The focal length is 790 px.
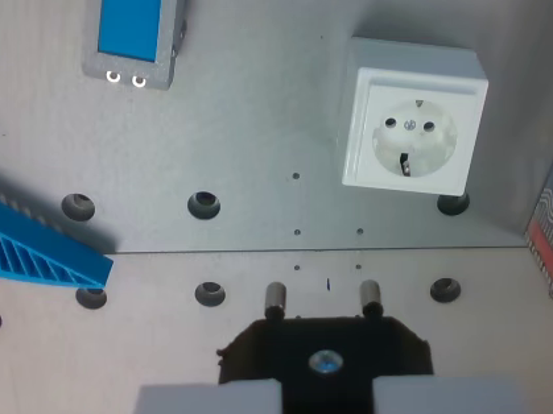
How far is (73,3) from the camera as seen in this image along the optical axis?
395mm

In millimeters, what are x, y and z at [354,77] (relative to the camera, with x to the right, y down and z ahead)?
(36, -61, 370)

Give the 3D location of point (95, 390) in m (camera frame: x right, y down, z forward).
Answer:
(-0.114, 0.117, 0.517)

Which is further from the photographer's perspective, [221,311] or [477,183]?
[221,311]

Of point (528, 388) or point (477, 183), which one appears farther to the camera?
point (528, 388)

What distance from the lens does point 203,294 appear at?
48.0 centimetres

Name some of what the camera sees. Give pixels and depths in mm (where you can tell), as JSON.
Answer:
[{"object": "blue ribbed wedge", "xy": [1, 236], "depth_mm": 425}, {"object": "grey metal plate", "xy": [1, 19], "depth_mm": 400}, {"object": "blue strip", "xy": [137, 4], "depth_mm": 356}, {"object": "white socket", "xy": [415, 133], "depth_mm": 390}, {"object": "black plug", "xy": [325, 351]}]

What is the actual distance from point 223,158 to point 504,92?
0.154m

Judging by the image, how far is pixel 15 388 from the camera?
0.517 metres

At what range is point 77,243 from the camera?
0.453 metres

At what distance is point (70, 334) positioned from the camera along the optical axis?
495 mm

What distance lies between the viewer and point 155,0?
355mm

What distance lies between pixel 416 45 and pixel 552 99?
0.080 meters

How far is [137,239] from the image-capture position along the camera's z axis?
46.2 cm

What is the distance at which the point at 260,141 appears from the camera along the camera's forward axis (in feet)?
1.410

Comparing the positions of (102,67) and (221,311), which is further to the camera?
(221,311)

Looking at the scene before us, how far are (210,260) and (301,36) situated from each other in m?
0.145

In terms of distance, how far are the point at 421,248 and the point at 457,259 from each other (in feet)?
0.073
